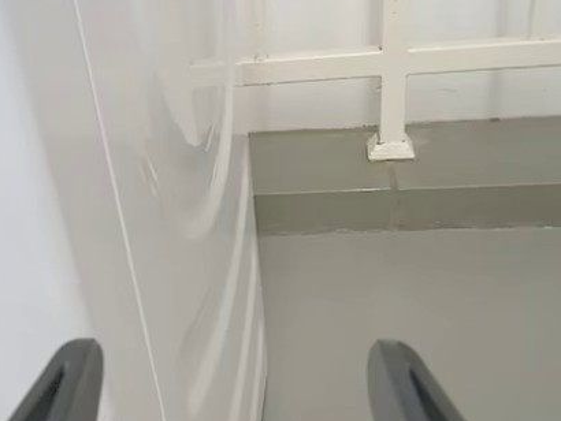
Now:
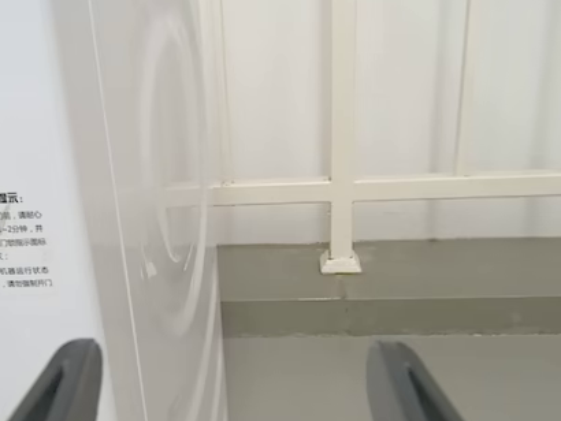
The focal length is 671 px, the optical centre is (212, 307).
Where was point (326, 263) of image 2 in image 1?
[374, 148]
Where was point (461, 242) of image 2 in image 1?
[528, 121]
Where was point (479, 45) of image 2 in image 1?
out of view
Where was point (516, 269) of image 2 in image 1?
out of view
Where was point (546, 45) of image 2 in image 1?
out of view
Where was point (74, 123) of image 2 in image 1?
out of view
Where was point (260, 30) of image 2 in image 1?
out of view
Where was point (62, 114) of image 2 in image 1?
out of view
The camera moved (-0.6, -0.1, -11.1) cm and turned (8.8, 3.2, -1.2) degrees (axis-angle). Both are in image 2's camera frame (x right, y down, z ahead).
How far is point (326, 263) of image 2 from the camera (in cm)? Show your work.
In image 1: (374, 148)
Lens distortion: small
Corrected for the turn = (374, 148) rotated by (-8.8, -3.2, 1.2) degrees = (334, 258)
Parallax in x = 334 - 326 = 8 px, too small to triangulate
Estimated depth: about 132.2 cm
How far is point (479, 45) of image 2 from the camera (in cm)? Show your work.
In image 1: out of view, so can't triangulate
Estimated depth: about 121.8 cm
